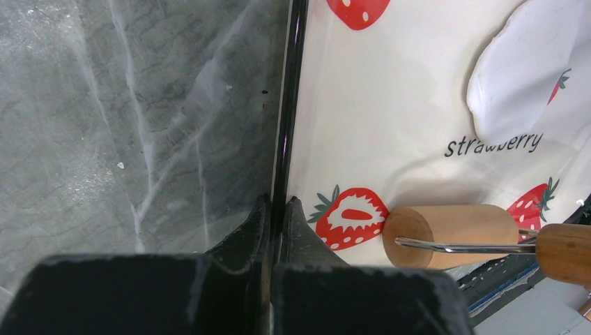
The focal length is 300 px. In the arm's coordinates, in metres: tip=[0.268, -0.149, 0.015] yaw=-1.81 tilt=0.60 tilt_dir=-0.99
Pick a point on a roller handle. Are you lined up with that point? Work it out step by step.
Roller handle: pixel (563, 243)
Spot straight below the gripper: (276, 197)
Gap right in the picture ≈ 0.124 m
Gap up in the picture ≈ -0.016 m
Picture right, in the arm's axes = (cos(yaw), sin(yaw)) = (cos(-1.81), sin(-1.81)) = (-0.237, -0.972)
Picture up, in the arm's axes = (-sin(yaw), cos(yaw)) = (0.972, -0.237)
Move = gap right × picture right + gap up × picture up = 0.124 × (-0.237, -0.972) + (-0.016) × (0.972, -0.237) = (-0.045, -0.117) m
Goal = tip + move = (0.268, -0.149) + (-0.045, -0.117) = (0.223, -0.266) m
Length of the move = √((-0.045)² + (-0.117)²) = 0.125 m
Lined up (within 0.02 m)? 0.125 ≥ 0.02, so no
